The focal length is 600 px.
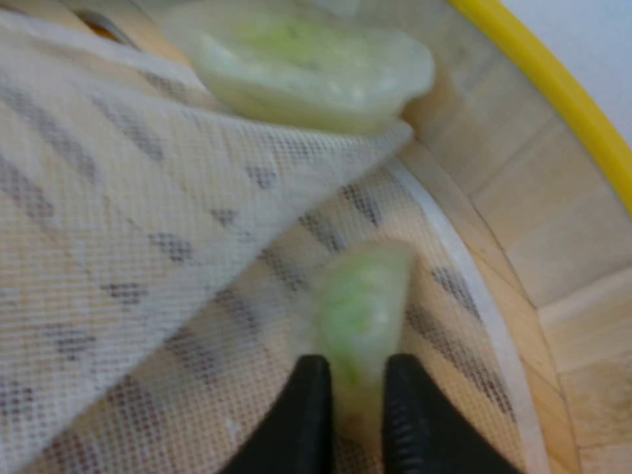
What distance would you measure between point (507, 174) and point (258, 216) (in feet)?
0.200

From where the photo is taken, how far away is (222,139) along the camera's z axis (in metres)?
0.138

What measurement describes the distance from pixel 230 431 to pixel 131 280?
3.6 cm

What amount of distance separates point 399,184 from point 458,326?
0.041 meters

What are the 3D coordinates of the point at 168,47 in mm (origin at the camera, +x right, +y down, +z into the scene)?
(-40, -51, 164)

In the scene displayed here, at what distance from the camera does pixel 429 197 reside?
0.518 feet

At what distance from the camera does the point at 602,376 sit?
5.00 inches

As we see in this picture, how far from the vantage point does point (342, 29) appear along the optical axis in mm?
149

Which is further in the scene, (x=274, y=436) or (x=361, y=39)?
(x=361, y=39)

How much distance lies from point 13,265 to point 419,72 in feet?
0.322

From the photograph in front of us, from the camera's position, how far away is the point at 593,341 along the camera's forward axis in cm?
12.9

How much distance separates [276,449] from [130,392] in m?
0.047

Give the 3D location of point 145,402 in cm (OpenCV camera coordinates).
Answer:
(-3.3, 3.2, 11.7)

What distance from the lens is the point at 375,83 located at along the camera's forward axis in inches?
5.62

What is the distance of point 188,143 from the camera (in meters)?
0.136

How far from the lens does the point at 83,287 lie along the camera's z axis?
116 millimetres

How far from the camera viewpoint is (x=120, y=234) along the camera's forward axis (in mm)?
122

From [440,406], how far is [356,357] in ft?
0.104

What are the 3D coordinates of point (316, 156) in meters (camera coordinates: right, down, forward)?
(0.000, -0.019, 0.141)

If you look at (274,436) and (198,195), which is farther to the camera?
(198,195)

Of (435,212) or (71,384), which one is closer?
(71,384)
